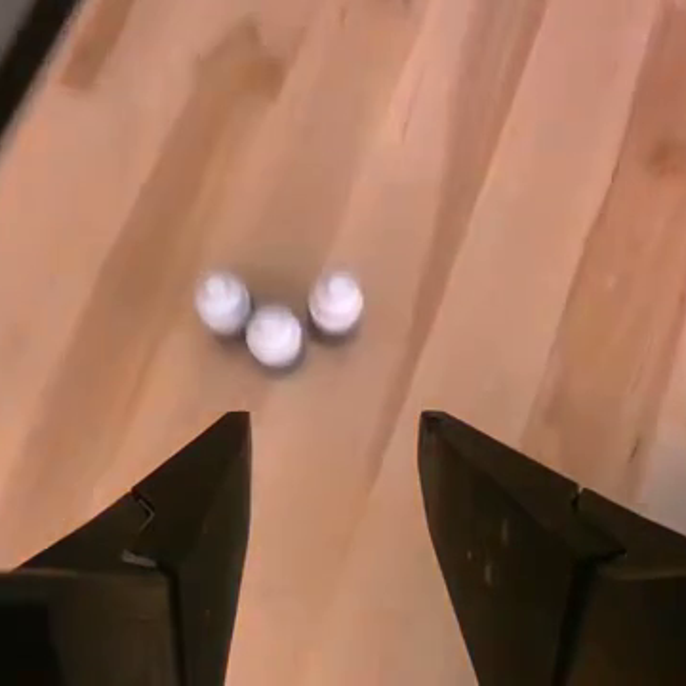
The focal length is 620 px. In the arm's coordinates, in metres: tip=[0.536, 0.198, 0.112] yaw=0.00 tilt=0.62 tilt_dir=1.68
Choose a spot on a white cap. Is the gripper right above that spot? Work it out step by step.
White cap: at (273, 332)
Spot straight below the gripper: (342, 477)
Error right in the picture ≈ -0.020 m
Error up in the picture ≈ 0.043 m
Picture right, in the arm's axes = (cos(yaw), sin(yaw)) = (cos(0.00), sin(0.00)) = (1.000, 0.000)
Picture up, in the arm's axes = (-sin(yaw), cos(yaw)) = (0.000, 1.000)
Move = error right * picture right + error up * picture up = -0.020 * (1.000, 0.000) + 0.043 * (0.000, 1.000) = (-0.020, 0.043) m
Target = tip + move = (0.536, 0.198) + (-0.020, 0.043) = (0.516, 0.241) m
Length of the move = sqrt((-0.020)^2 + 0.043^2) = 0.047 m
Lined up (within 0.02 m)? 0.047 >= 0.02, so no
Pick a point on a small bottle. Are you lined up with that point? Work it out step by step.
Small bottle: at (336, 298)
Spot straight below the gripper: (342, 477)
Error right in the picture ≈ -0.001 m
Error up in the picture ≈ 0.052 m
Picture right, in the arm's axes = (cos(yaw), sin(yaw)) = (cos(0.00), sin(0.00)) = (1.000, 0.000)
Picture up, in the arm's axes = (-sin(yaw), cos(yaw)) = (0.000, 1.000)
Move = error right * picture right + error up * picture up = -0.001 * (1.000, 0.000) + 0.052 * (0.000, 1.000) = (-0.001, 0.052) m
Target = tip + move = (0.536, 0.198) + (-0.001, 0.052) = (0.535, 0.250) m
Length of the move = sqrt((-0.001)^2 + 0.052^2) = 0.052 m
Lined up (within 0.02 m)? 0.052 >= 0.02, so no
